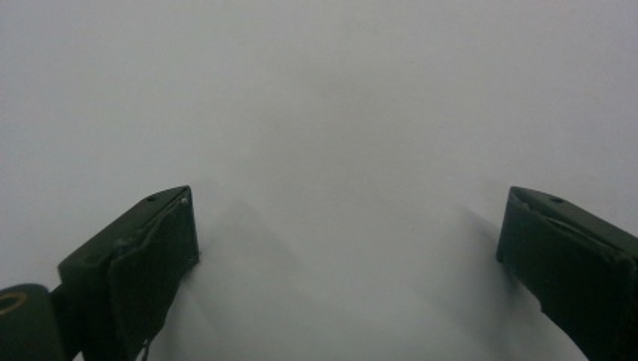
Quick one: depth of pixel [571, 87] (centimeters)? 12.9cm
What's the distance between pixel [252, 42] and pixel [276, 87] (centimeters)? 2.8cm
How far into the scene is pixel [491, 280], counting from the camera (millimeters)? 94mm
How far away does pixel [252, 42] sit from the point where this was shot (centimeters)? 13.9cm
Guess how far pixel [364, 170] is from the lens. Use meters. 0.112m
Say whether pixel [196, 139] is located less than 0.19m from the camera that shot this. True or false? True
